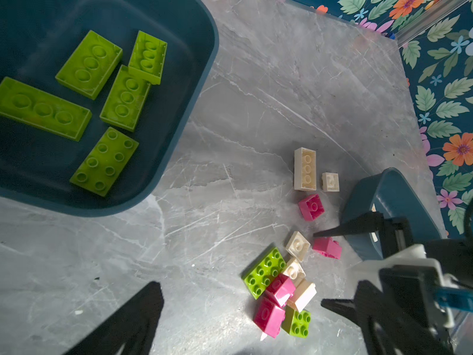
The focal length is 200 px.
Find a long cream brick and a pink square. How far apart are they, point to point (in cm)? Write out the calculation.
Long cream brick: pixel (304, 168), depth ~ 32.4 cm
Pink square: pixel (311, 207), depth ~ 32.0 cm
Difference across the image ~ 6.0 cm
Depth difference = 32.4 - 32.0 = 0.4 cm
Total distance = sqrt(difference across the image**2 + depth difference**2) = sqrt(6.0**2 + 0.4**2) = 6.0 cm
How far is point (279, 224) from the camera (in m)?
0.311
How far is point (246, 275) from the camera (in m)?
0.270
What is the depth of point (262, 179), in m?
0.308
